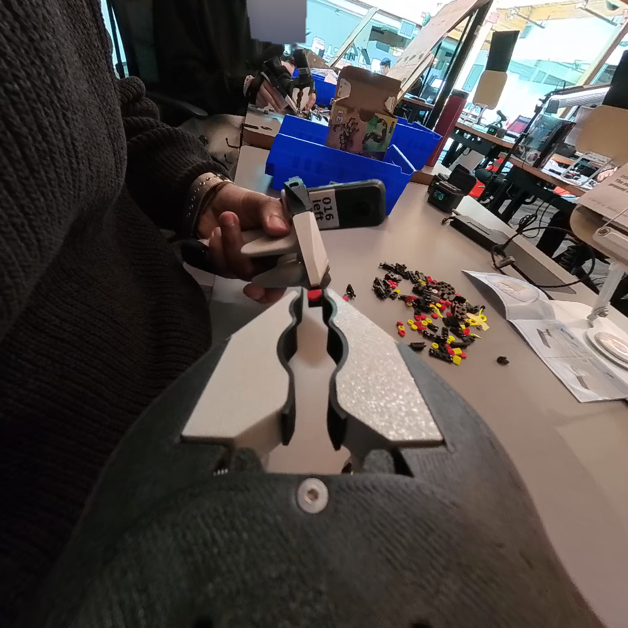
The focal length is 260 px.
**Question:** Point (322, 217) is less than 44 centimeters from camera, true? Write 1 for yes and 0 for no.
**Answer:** 1

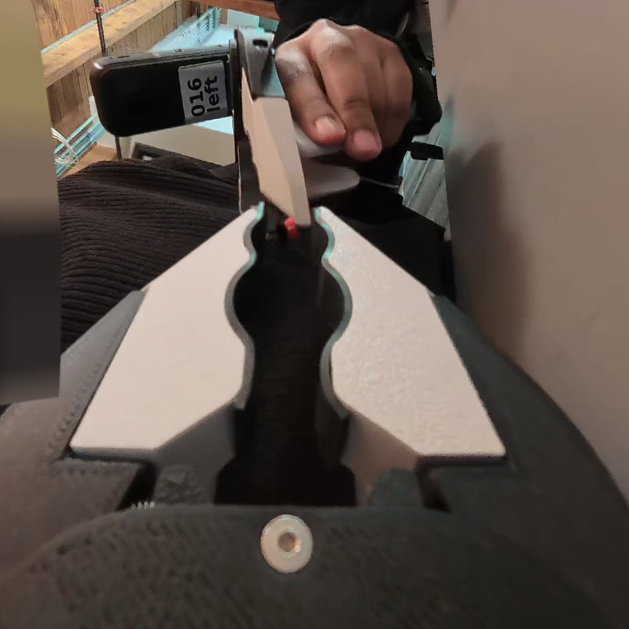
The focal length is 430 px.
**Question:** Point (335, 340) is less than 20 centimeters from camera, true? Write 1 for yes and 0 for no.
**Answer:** 1

